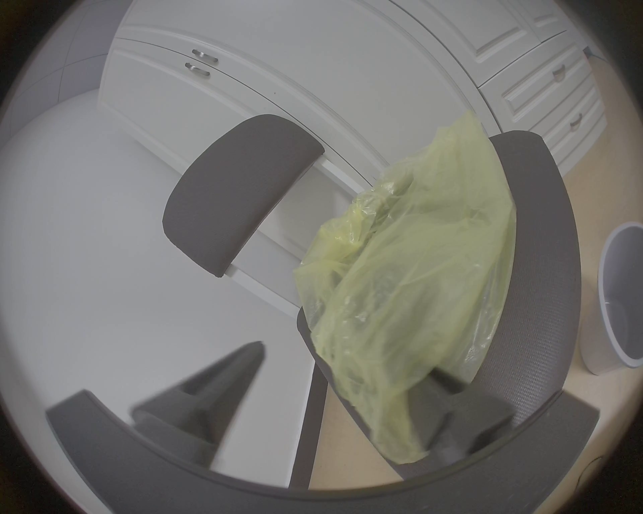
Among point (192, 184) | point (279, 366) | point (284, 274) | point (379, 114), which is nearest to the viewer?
point (192, 184)

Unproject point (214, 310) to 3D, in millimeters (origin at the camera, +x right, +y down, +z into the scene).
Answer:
(-411, 205, 592)

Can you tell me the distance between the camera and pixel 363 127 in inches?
14.14

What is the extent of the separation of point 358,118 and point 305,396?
971 mm

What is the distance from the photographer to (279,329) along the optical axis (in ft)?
2.383

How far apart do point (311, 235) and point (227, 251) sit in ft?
1.132

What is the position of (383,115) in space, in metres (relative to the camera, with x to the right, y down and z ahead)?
(0.149, -0.340, 0.330)

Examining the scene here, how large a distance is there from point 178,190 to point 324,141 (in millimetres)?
361

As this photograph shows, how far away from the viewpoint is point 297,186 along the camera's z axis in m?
0.491

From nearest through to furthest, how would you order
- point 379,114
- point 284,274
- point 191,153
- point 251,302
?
point 379,114 → point 191,153 → point 251,302 → point 284,274

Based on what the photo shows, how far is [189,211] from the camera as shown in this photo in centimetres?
28.1

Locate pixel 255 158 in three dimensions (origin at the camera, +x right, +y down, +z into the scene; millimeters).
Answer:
(-139, -209, 322)

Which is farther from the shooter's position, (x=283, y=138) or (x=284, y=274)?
(x=284, y=274)

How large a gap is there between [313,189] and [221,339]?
616mm

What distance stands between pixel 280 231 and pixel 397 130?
48.7cm

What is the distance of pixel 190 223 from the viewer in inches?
11.04

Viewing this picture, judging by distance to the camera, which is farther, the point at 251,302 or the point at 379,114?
the point at 251,302

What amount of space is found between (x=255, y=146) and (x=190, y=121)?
333mm

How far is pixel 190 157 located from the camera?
0.463m

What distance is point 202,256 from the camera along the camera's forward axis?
0.944 ft

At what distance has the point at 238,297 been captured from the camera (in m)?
0.687

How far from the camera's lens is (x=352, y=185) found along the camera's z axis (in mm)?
420

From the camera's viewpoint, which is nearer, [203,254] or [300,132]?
[203,254]
